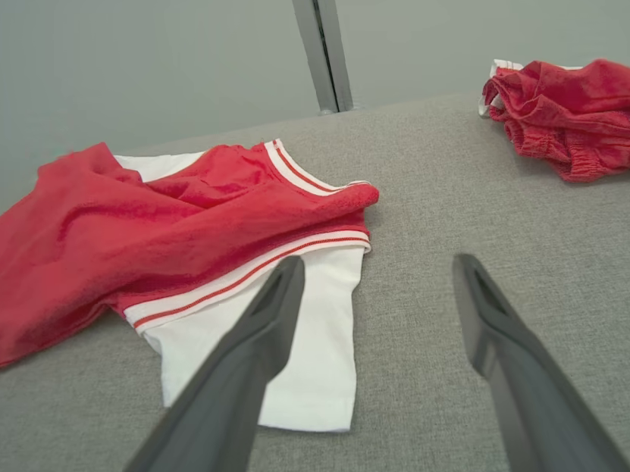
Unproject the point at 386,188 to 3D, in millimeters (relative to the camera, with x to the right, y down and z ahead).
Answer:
(59, -39, 302)

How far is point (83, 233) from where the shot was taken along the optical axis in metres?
0.261

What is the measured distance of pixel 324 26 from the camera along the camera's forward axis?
2.341 feet

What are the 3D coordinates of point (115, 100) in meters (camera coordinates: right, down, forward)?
(-0.426, -0.292, 0.852)

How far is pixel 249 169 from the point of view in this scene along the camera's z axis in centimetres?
36.0

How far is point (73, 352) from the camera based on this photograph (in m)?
0.259

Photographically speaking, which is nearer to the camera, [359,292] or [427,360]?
[427,360]

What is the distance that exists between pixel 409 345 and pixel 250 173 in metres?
0.224

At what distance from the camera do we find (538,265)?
21.4cm

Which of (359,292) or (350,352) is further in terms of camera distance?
(359,292)

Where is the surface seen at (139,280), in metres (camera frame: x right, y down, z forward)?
(-0.109, 0.028, 0.250)

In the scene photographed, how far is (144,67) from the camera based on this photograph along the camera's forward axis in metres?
0.800

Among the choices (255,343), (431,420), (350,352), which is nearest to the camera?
(255,343)

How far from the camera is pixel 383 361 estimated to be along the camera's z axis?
199 mm

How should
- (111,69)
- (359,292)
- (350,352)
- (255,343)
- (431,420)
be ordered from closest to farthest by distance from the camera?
(255,343)
(431,420)
(350,352)
(359,292)
(111,69)

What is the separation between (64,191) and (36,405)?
149 millimetres

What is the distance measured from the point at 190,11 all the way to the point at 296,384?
0.757 m

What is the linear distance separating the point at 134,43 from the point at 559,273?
853mm

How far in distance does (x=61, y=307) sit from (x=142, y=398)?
0.251ft

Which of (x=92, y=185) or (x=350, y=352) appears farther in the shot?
(x=92, y=185)

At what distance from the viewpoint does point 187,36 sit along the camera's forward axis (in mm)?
754

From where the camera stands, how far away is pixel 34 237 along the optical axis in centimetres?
28.0

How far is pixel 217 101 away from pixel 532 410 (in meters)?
0.872
